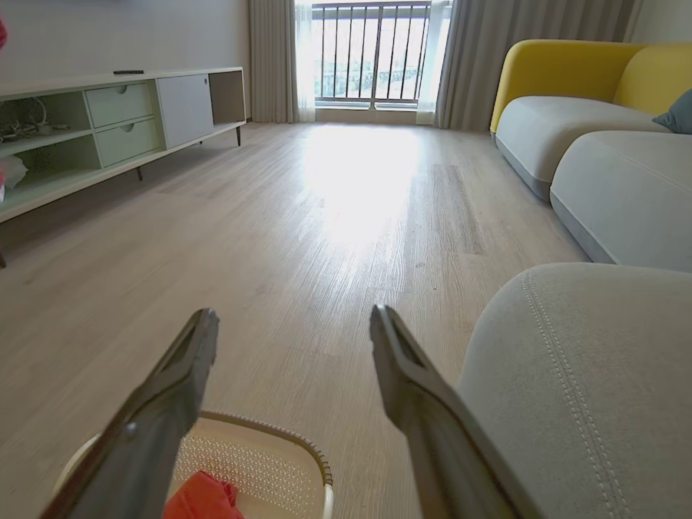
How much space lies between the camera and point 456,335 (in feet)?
3.019

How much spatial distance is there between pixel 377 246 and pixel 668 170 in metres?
0.739

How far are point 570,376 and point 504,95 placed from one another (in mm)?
2641

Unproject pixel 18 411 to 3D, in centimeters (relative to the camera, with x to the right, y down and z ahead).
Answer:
(-61.0, 28.8, 62.9)

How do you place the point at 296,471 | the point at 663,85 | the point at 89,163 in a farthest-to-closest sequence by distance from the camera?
the point at 663,85 → the point at 89,163 → the point at 296,471

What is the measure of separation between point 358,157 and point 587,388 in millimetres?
2217

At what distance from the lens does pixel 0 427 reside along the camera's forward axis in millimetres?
597

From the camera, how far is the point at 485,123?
3347 millimetres

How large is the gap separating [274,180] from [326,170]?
0.343 metres

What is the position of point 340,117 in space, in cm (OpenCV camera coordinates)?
(-5.4, -131.9, 357.8)

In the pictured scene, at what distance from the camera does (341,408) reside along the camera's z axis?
708 millimetres

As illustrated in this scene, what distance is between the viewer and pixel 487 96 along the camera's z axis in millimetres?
3278

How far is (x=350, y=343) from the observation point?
2.838 ft

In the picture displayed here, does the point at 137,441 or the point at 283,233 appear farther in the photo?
the point at 283,233

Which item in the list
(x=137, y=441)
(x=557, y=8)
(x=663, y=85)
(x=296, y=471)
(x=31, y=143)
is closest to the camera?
(x=137, y=441)

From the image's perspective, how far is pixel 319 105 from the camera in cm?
361.8

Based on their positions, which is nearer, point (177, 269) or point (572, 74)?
point (177, 269)

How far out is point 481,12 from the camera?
10.010 feet

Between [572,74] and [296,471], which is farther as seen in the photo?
[572,74]

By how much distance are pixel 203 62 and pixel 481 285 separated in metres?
2.507

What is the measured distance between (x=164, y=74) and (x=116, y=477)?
6.476ft

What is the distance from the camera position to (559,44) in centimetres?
234.5

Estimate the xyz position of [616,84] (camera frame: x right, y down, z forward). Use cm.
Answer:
(148.9, -97.4, 229.7)
